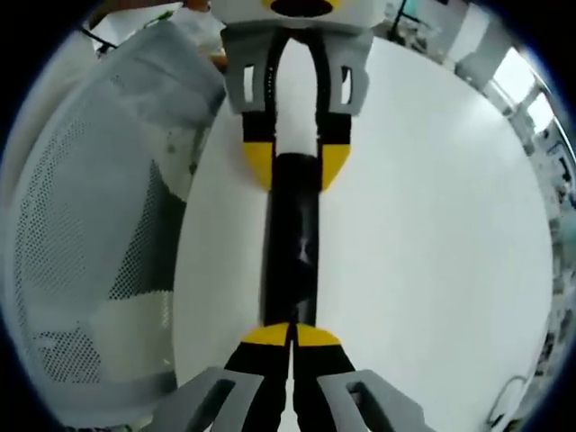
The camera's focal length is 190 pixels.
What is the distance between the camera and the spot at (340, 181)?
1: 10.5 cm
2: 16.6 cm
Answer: 2
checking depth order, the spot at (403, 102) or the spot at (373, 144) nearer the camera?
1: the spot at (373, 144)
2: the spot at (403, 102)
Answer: 1
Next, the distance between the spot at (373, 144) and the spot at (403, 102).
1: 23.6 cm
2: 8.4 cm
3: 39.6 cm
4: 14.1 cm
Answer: 4
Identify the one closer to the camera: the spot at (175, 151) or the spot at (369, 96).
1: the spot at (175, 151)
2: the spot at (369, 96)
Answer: 2
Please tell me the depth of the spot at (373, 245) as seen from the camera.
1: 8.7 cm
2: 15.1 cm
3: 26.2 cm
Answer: 2
